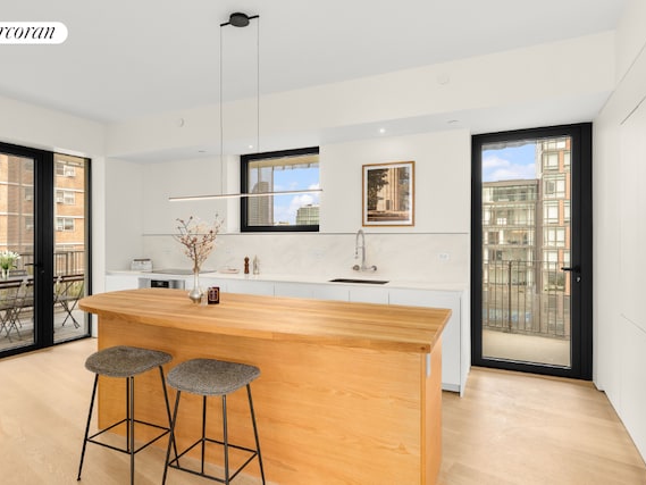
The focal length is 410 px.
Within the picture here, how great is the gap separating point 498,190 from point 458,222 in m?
0.60

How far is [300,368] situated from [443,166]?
105 inches

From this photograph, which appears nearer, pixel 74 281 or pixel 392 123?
pixel 392 123

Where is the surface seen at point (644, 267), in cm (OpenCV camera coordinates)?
(188, 15, 249)

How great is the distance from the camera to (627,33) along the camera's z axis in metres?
2.70

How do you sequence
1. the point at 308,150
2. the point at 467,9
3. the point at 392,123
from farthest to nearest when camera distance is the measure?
the point at 308,150 → the point at 392,123 → the point at 467,9

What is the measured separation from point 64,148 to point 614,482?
5.71 meters

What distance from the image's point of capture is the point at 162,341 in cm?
260

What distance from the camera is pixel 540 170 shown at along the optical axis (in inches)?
160

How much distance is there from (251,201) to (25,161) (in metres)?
2.61

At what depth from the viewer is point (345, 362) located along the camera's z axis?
209 centimetres

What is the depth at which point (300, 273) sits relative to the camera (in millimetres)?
4751

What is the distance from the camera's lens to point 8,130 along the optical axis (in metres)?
4.13

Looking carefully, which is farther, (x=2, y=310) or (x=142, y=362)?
(x=2, y=310)

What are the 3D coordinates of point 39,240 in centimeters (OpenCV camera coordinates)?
(-330, -3, 467)

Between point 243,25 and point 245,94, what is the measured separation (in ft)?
4.72

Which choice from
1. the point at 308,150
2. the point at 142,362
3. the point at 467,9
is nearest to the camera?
the point at 142,362

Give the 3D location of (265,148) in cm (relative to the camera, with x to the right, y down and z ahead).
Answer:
(-68, -110, 481)

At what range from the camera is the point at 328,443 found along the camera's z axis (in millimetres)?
2128

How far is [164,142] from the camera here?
15.8 feet

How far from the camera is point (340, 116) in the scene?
12.8 ft

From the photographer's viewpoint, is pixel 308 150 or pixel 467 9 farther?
pixel 308 150

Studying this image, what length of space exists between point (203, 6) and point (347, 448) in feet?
9.02
